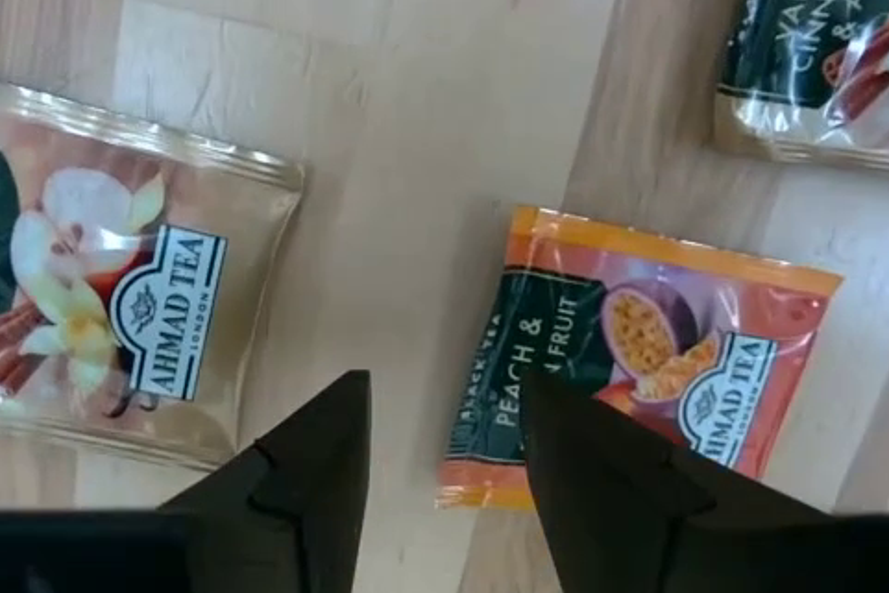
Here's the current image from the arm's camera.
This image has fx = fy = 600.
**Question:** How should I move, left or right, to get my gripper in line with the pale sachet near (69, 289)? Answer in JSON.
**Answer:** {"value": "left"}

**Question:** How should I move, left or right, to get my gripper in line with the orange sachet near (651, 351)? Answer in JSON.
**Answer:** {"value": "right"}

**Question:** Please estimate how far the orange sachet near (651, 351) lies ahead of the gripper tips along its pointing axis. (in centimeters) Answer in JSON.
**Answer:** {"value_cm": 2.2}

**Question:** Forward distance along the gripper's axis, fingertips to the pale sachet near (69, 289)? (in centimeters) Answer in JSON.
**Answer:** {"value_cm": 1.0}

